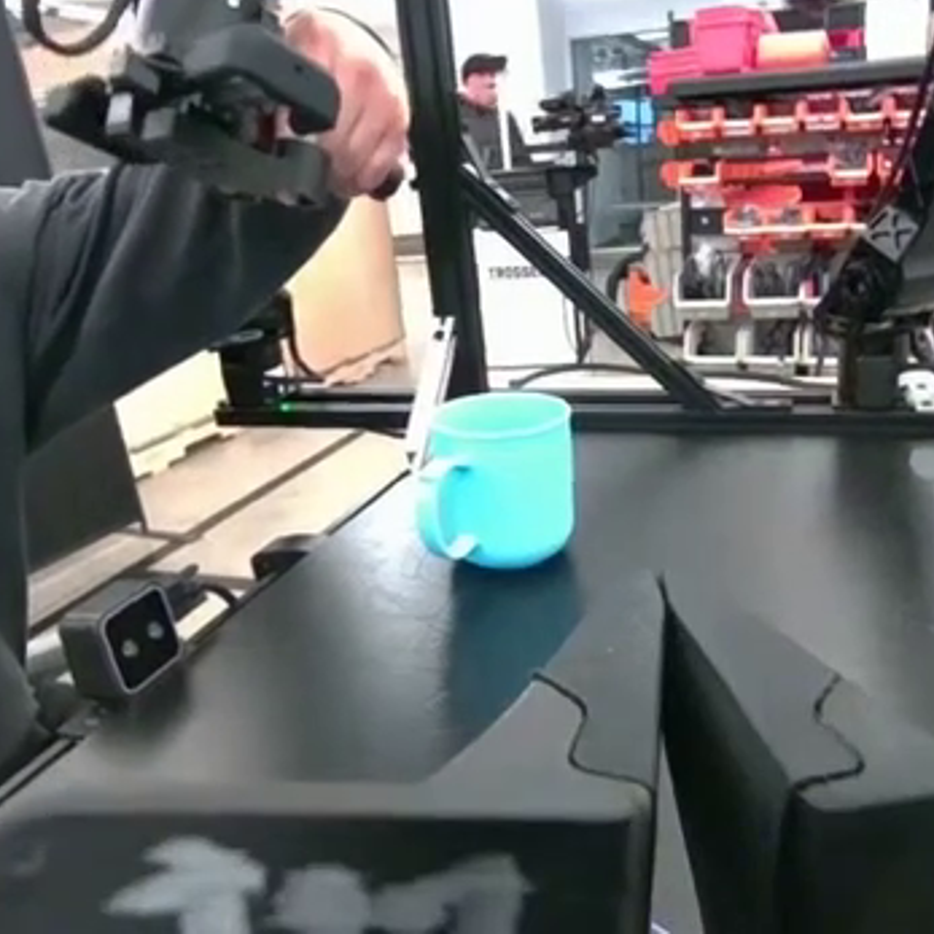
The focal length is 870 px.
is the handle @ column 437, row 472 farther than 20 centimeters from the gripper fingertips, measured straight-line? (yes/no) yes
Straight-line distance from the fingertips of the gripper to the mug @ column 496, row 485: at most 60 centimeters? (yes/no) yes
